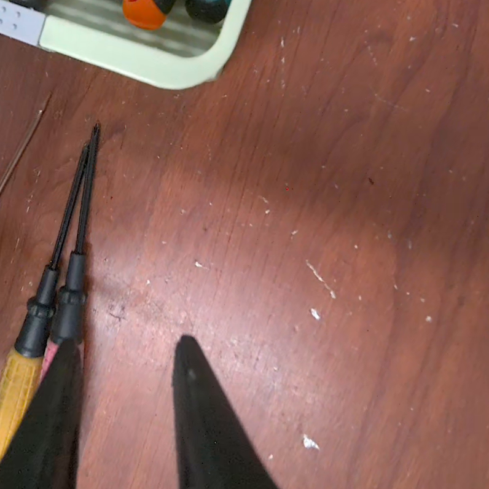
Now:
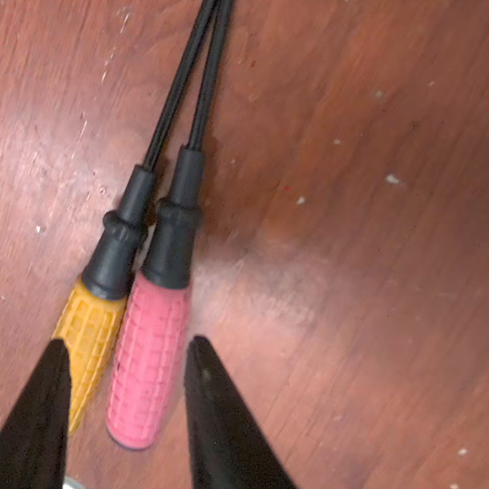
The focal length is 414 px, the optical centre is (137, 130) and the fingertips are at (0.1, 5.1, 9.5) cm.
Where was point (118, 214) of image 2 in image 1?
[37, 299]
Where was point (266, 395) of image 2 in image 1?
[143, 425]
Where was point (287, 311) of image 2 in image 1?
[149, 360]
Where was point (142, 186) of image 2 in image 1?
[51, 279]
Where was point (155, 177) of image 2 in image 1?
[57, 273]
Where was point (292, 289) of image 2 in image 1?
[150, 343]
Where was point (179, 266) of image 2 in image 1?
[75, 332]
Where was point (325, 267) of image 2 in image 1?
[168, 325]
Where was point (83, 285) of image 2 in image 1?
[16, 349]
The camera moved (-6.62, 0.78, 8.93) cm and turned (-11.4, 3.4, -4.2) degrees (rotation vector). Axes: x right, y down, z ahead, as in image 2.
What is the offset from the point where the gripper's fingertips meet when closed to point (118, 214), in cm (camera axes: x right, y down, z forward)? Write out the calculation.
Match in image 1: (37, 299)
Lens distortion: small
With the camera's turn undone = (37, 299) rotated by (11.4, -3.4, 4.2) degrees = (8, 203)
Shift in x = 8 - 118 = -110 px
Pixels from centre = 8 - 137 = -129 px
Depth = (focal length * move right - pixels from centre * move ahead) / shift = (414 * (-6.62) - (-129) * 8.93) / (-110) = (-2740.68 - (-1151.97)) / (-110) = -1588.71 / (-110) = 14.4 cm
Right of the camera: about -0.6 cm
Down from the camera: about 2.7 cm
Offset = (right, down, depth) - fingertips = (-0.6, 2.7, 14.4) - (0.1, 5.1, 9.5) = (-0.7, -2.4, 4.9) cm
If I closed now, would that point be between the fingertips? no
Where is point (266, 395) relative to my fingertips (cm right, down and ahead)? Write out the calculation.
Match in image 1: (143, 425)
Lens distortion: small
With the camera's turn undone = (143, 425) rotated by (11.4, -3.4, 4.2) degrees = (103, 314)
Shift in x = 103 - 266 = -163 px
Pixels from centre = 103 - 137 = -34 px
Depth = (focal length * move right - pixels from centre * move ahead) / shift = (414 * (-6.62) - (-34) * 8.93) / (-163) = (-2740.68 - (-303.62)) / (-163) = -2437.06 / (-163) = 15.0 cm
Right of the camera: about 4.7 cm
Down from the camera: about 8.9 cm
Offset = (right, down, depth) - fingertips = (4.7, 8.9, 15.0) - (0.1, 5.1, 9.5) = (4.6, 3.8, 5.5) cm
If I closed now, would that point be between the fingertips? no
